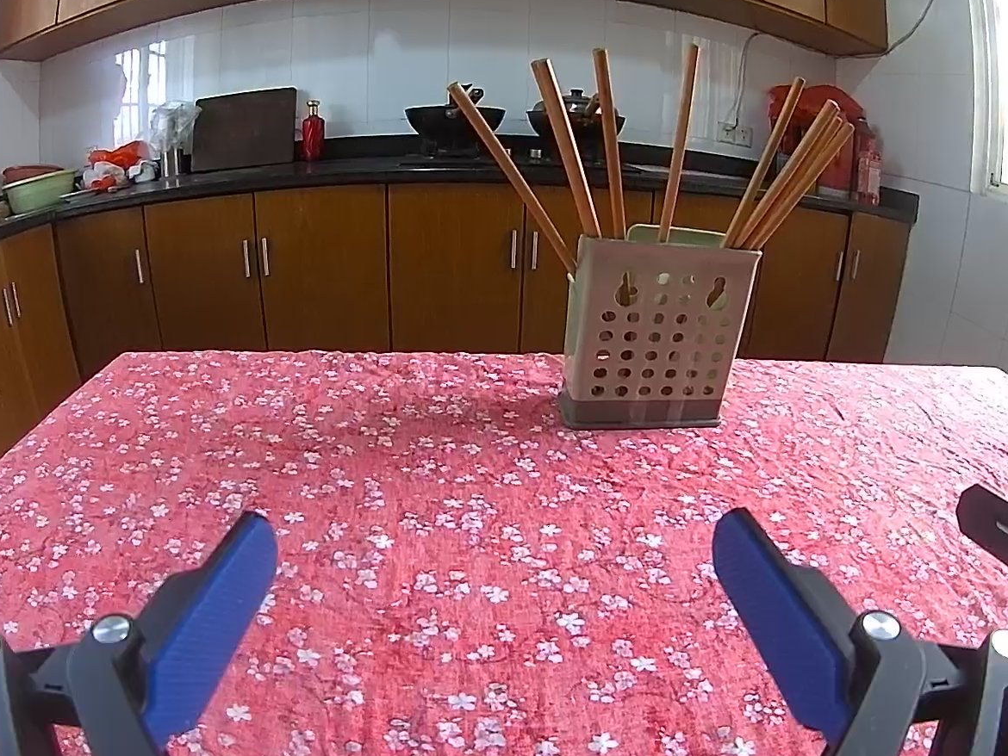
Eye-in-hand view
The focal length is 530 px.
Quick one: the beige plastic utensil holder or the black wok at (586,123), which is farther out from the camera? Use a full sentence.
Of the two, the black wok at (586,123) and the beige plastic utensil holder, the farther is the black wok.

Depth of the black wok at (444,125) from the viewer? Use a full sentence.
The range from the camera to the black wok at (444,125) is 146.9 cm.

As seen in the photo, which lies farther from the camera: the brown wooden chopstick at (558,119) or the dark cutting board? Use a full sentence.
Comparing the dark cutting board and the brown wooden chopstick at (558,119), the more distant object is the dark cutting board.

